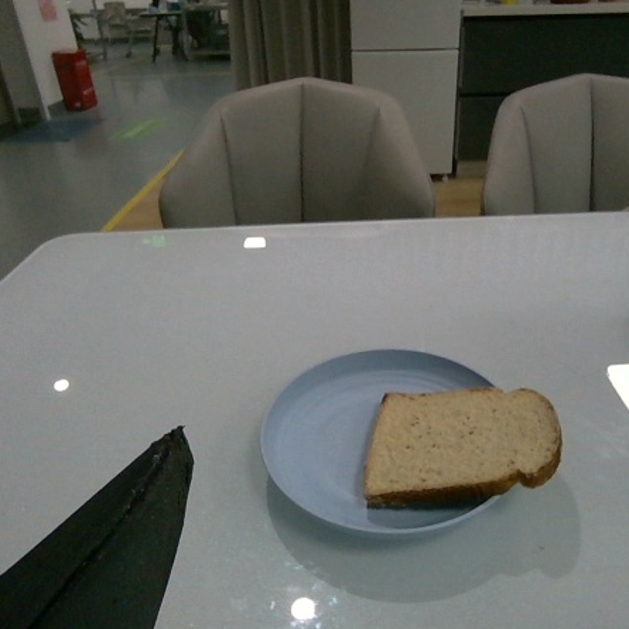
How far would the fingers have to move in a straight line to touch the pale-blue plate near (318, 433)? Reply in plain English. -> Measured at the fingertips, my distance to the pale-blue plate near (318, 433) is 370 mm.
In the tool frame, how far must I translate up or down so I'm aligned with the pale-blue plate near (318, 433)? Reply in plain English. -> The up/down move of the end effector in its own frame that lines it up with the pale-blue plate near (318, 433) is 251 mm down.
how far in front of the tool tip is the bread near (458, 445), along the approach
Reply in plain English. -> The bread near (458, 445) lies ahead of the gripper tips, along the gripper axis, by 220 mm.
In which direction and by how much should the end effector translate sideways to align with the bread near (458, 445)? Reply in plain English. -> Measured sideways from the fingers, the position of the bread near (458, 445) is 68 mm right.
